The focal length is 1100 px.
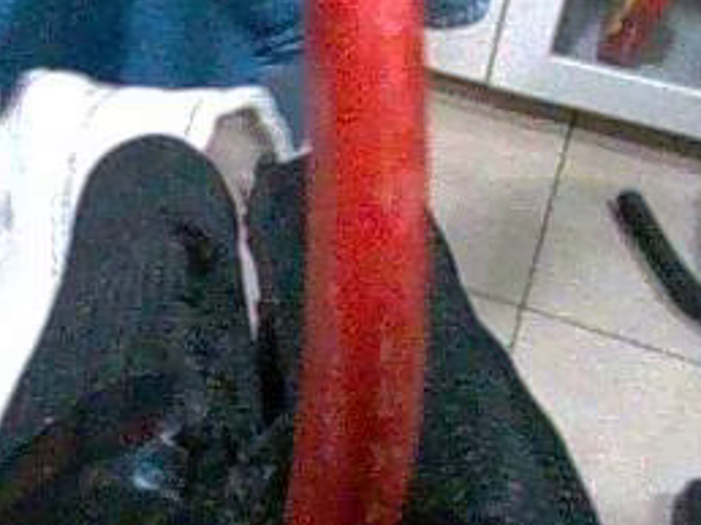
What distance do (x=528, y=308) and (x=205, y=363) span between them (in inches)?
43.50

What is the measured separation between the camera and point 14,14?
1.170 ft

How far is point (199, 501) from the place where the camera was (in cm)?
6.1

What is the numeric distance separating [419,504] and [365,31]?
0.026 m

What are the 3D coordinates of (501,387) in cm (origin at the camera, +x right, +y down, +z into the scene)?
(0.9, 0.7, 7.1)

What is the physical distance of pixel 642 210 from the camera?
4.045 ft

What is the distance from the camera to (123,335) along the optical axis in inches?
2.63

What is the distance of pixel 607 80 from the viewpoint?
128.9 centimetres

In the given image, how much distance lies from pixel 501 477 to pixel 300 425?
14 mm

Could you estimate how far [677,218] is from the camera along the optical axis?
1260 mm

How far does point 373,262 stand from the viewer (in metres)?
0.053

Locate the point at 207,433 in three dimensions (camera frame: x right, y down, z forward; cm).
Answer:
(-0.8, 0.9, 6.3)

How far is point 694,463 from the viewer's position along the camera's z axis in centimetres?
104.8
